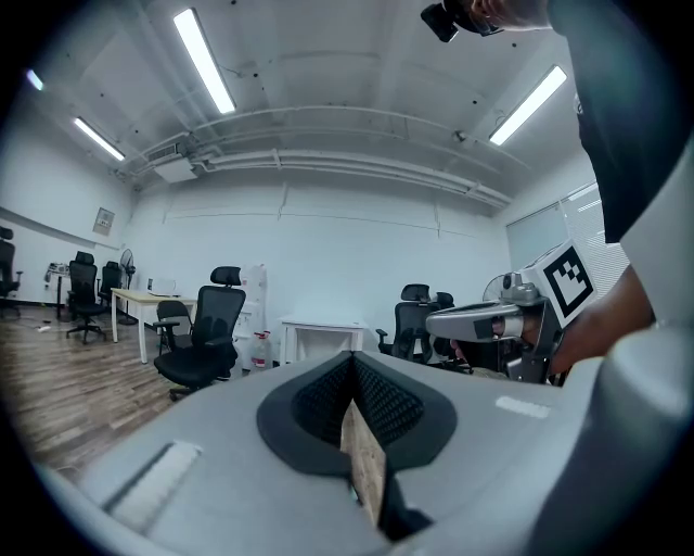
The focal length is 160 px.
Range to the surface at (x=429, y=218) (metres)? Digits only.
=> 2.308
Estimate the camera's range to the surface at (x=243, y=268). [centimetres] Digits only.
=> 178.8
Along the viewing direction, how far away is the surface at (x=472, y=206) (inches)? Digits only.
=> 96.6
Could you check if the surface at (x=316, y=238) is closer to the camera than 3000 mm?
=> Yes
